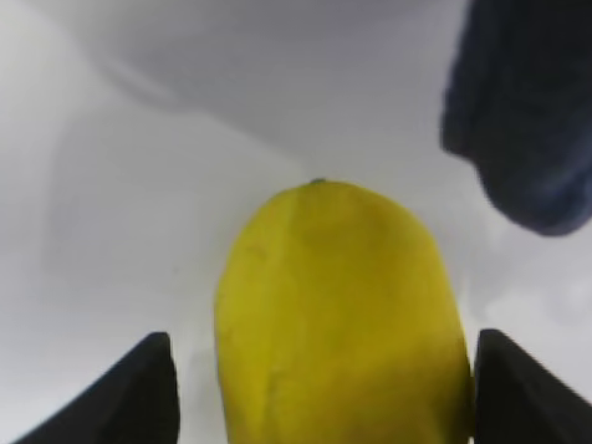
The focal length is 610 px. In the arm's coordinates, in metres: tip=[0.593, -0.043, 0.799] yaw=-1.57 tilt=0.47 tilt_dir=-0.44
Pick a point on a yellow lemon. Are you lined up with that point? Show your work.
Yellow lemon: pixel (338, 367)
Where the gripper would land: (322, 372)
Gap right in the image ≈ -0.002 m
Gap up in the image ≈ 0.005 m
Image right, in the arm's axes = (cos(yaw), sin(yaw)) = (cos(-1.57), sin(-1.57)) = (0.001, -1.000)
Image up, in the arm's axes = (-sin(yaw), cos(yaw)) = (1.000, 0.001)
Move = gap right * image right + gap up * image up = -0.002 * (0.001, -1.000) + 0.005 * (1.000, 0.001) = (0.005, 0.002) m
Target = tip + move = (0.593, -0.043) + (0.005, 0.002) = (0.598, -0.041) m
Length of the move = sqrt(0.005^2 + 0.002^2) = 0.005 m
Lined up (within 0.02 m)? 0.005 < 0.02, so yes
